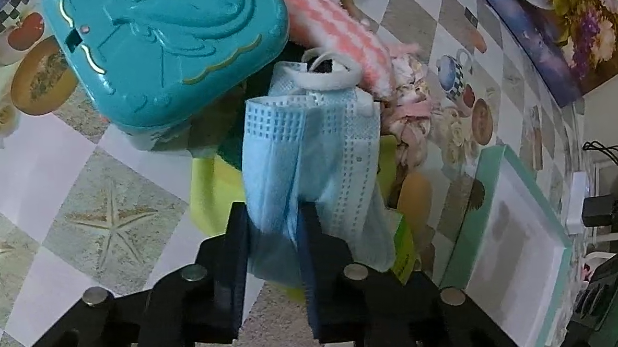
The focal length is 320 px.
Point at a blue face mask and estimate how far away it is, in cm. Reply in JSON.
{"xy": [315, 128], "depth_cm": 11.0}
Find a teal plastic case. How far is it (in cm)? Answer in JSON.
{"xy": [161, 15], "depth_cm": 9.5}
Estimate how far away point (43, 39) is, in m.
0.151
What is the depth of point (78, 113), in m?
0.157
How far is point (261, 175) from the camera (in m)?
0.109
